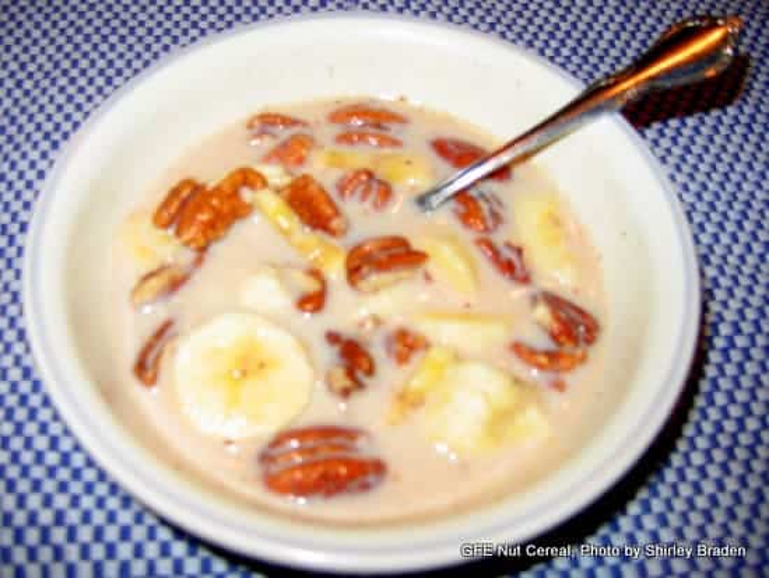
<question>Less than 70 centimetres from the camera: is that where the chopped nut at (320, 462) is? Answer in JSON.</question>
<answer>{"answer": true}</answer>
<question>Less than 70 centimetres from the camera: is that where the metal spoon is? Answer in JSON.</question>
<answer>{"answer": true}</answer>
<question>Less than 19 centimetres from the camera: is that where the bowl rim is? Answer in JSON.</question>
<answer>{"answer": false}</answer>
<question>Less than 70 centimetres from the camera: is that where the banana slice at (242, 377) is? Answer in JSON.</question>
<answer>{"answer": true}</answer>
<question>Less than 40 centimetres from the camera: is that where the surface at (533, 357) is? Answer in JSON.</question>
<answer>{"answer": true}</answer>
